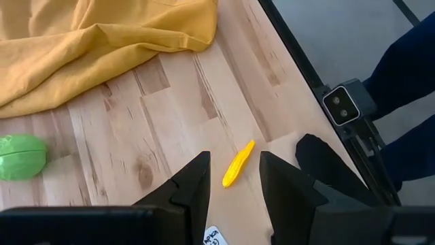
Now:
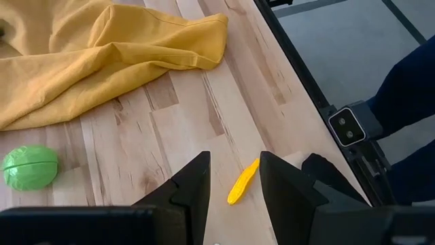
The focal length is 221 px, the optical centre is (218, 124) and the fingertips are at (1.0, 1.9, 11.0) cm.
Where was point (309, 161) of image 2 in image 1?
[303, 141]
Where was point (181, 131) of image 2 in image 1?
[173, 116]
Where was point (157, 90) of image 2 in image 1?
[147, 73]
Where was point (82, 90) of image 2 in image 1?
[68, 76]
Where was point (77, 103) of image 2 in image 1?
[63, 90]
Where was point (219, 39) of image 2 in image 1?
[210, 19]
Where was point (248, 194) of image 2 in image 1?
[243, 175]
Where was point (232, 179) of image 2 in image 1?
[227, 162]
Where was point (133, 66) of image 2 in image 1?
[121, 49]
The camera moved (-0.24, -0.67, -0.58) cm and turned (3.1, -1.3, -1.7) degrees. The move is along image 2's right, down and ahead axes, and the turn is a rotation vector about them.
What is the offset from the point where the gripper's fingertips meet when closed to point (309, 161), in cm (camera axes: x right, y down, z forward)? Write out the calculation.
In image 1: (303, 141)
Lens distortion: small
Corrected for the turn = (303, 141) rotated by (-3.1, 1.3, 1.7) degrees = (309, 156)
Shift in y = 156 - 161 = -5 px, too small to triangulate
Estimated depth ≈ 27.7 cm
Right of the camera = (x - centre x) · depth / focal length = (309 - 218) · 27.7 / 221 = 11.4 cm
Down from the camera = (y - centre y) · depth / focal length = (161 - 124) · 27.7 / 221 = 4.6 cm
From the fingertips = (right, down, depth) - fingertips = (11.4, 4.6, 27.7) - (1.0, 1.9, 11.0) = (10.4, 2.7, 16.7) cm
Would closing now pinch that exact spot? no
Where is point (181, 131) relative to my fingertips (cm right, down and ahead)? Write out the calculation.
In image 1: (173, 116)
Lens distortion: small
Corrected for the turn = (173, 116) rotated by (-3.1, 1.3, 1.7) degrees = (178, 127)
Shift in y = 127 - 131 = -4 px, too small to triangulate
Estimated depth ≈ 29.6 cm
Right of the camera ≈ -5.1 cm
Down from the camera ≈ 1.0 cm
From the fingertips = (right, down, depth) - fingertips = (-5.1, 1.0, 29.6) - (1.0, 1.9, 11.0) = (-6.1, -0.9, 18.6) cm
Would closing now pinch that exact spot? no
